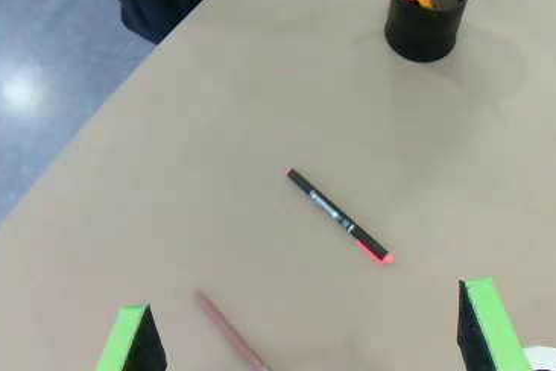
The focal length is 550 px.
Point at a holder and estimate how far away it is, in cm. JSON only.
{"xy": [424, 37], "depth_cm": 55.3}
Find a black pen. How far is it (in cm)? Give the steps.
Pixel: (339, 215)
Edge pixels: (290, 170), (390, 264)
Size in the image = √((390 − 290)² + (264 − 170)²) = 137 px
True size ≈ 13.5 cm
Distance = focal length × true size / size in the image = 550 × 13.5 / 137 = 54.2 cm
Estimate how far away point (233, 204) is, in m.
0.55
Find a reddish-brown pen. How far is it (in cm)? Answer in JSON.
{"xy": [246, 350], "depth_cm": 49.0}
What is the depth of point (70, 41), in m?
1.78
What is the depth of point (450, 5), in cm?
56.1
